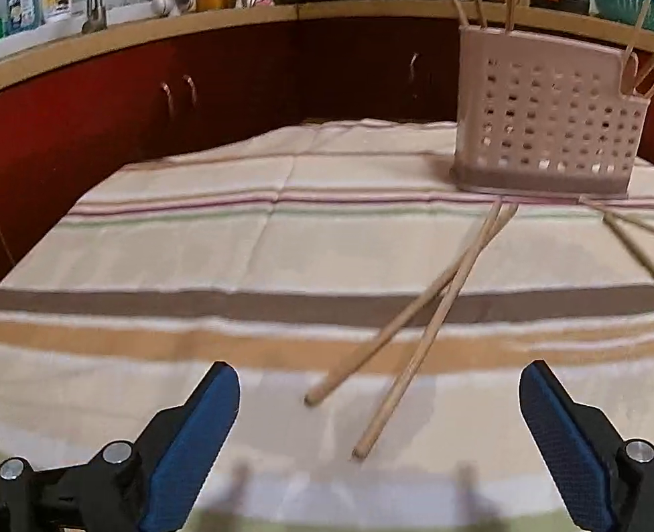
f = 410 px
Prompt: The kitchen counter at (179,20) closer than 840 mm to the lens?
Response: yes

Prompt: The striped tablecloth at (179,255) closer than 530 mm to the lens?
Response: yes

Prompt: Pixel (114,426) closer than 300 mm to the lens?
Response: yes

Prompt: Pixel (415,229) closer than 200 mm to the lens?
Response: no

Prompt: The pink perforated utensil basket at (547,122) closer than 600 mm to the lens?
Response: yes

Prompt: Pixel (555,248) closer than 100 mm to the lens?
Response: no

